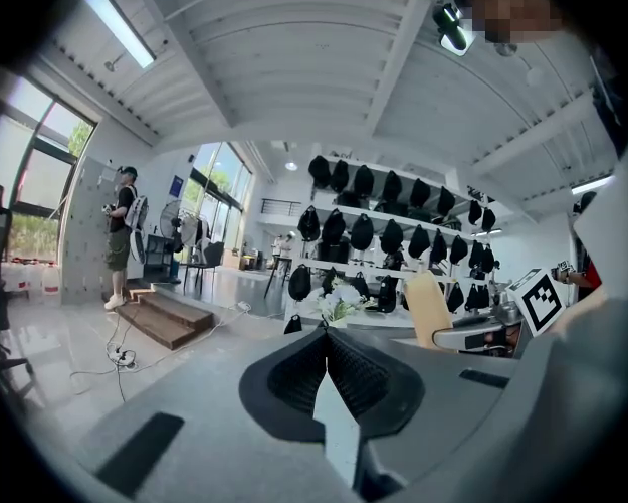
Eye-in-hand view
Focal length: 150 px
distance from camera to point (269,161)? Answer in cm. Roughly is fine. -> 560 cm
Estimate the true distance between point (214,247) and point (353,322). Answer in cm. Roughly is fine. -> 209 cm
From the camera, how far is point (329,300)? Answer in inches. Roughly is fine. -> 18 in
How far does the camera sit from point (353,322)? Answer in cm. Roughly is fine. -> 102 cm
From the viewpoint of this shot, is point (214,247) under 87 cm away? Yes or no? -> No
